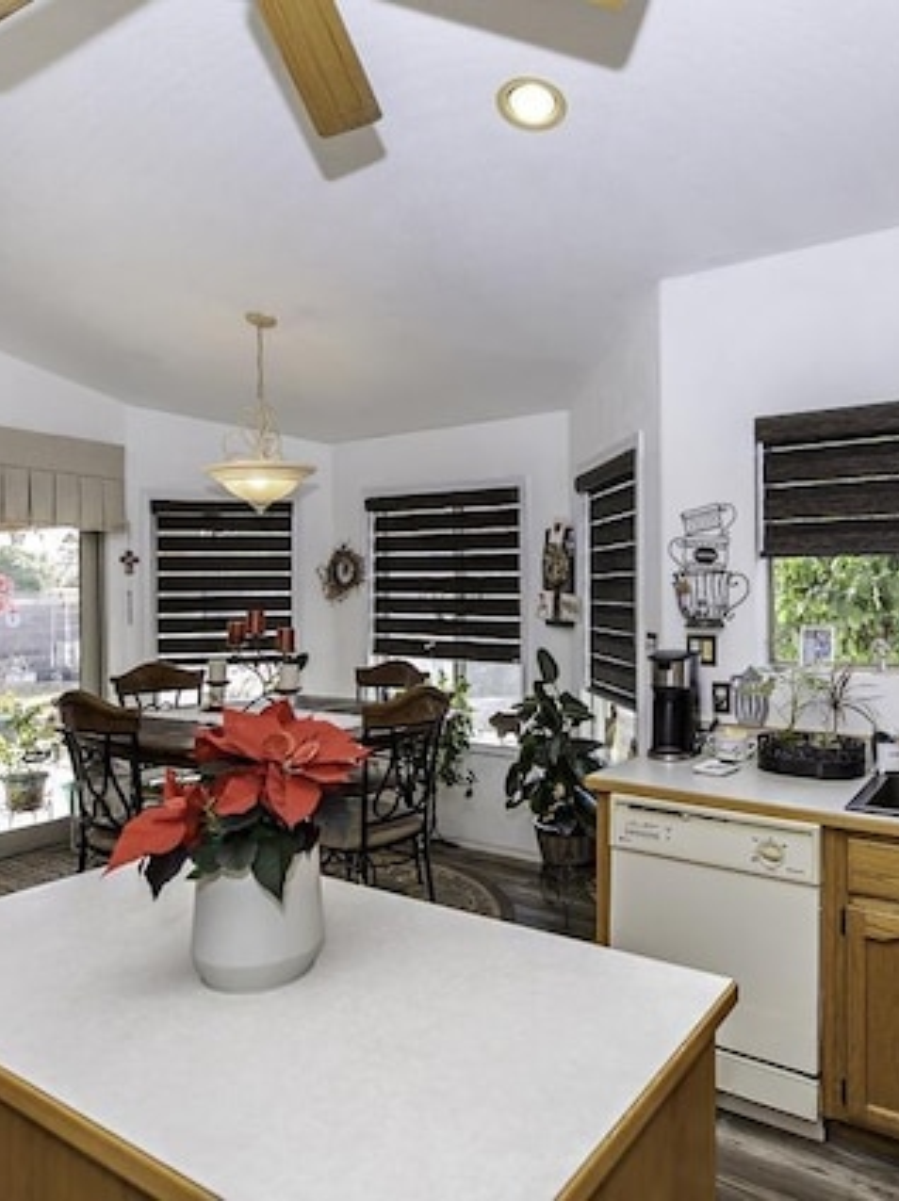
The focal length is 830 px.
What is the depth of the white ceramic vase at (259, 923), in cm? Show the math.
Edges: (316, 849), (204, 984)
Real span ≈ 24.5 cm
Span in pixels = √((316 − 204)² + (984 − 849)²) = 175 px
Depth = focal length × real span / span in pixels = 830 × 24.5 / 175 = 116.2 cm
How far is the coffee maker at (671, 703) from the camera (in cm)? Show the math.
Edges: (674, 649), (675, 757)
Real span ≈ 36.9 cm
Span in pixels = √((675 − 674)² + (757 − 649)²) = 108 px
Depth = focal length × real span / span in pixels = 830 × 36.9 / 108 = 283.6 cm
